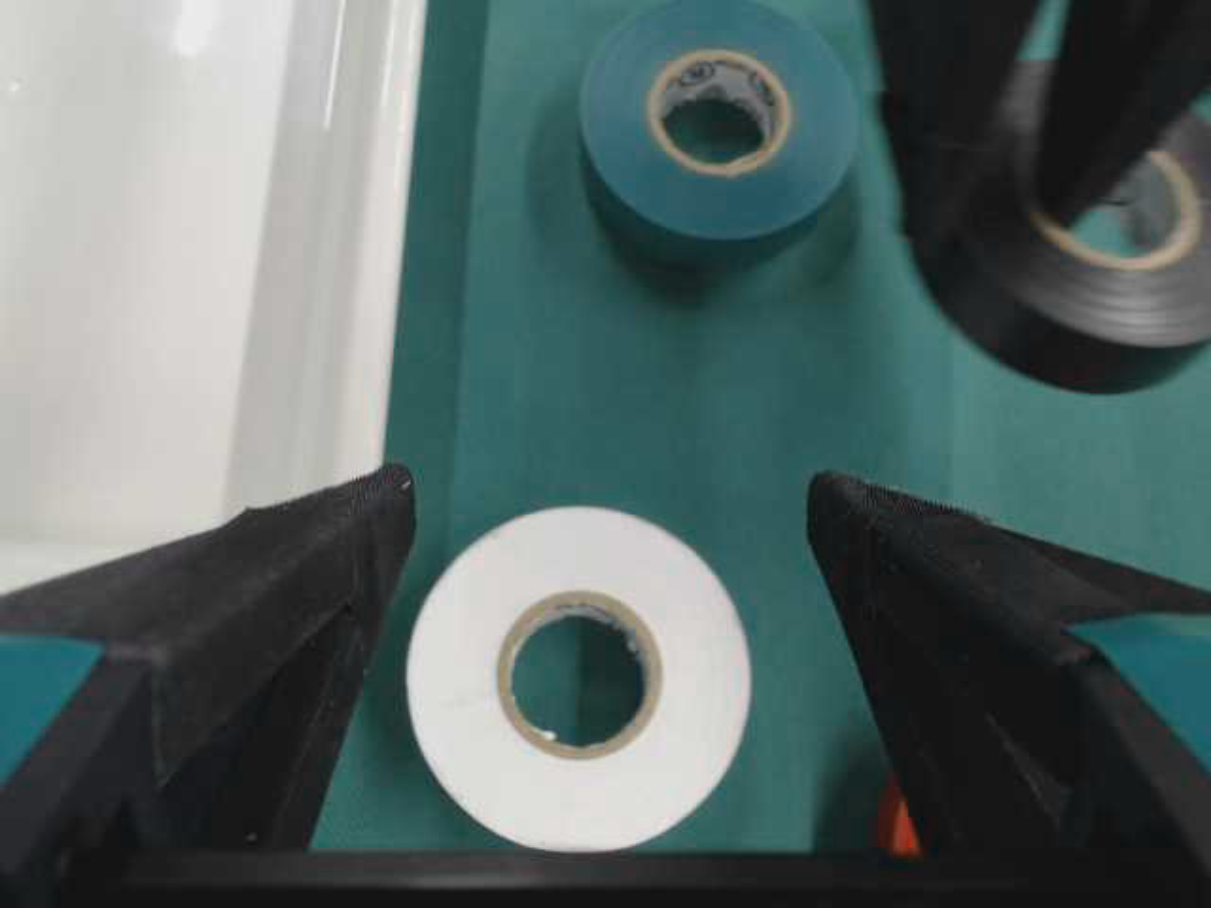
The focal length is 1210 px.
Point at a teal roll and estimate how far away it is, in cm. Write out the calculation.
Position in the image: (687, 209)
Opposite edges: (581, 133), (856, 133)
Apparent size = 856 − 581 = 275 px
Physical size ≈ 7.1 cm
Distance = focal length × physical size / apparent size = 1210 × 7.1 / 275 = 31.2 cm
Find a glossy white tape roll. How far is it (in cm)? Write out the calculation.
Position in the image: (587, 562)
Opposite edges: (407, 679), (748, 679)
Apparent size = 748 − 407 = 341 px
Physical size ≈ 7.5 cm
Distance = focal length × physical size / apparent size = 1210 × 7.5 / 341 = 26.6 cm
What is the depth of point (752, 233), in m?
0.301
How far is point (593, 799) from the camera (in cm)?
25.7
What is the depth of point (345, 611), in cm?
14.2
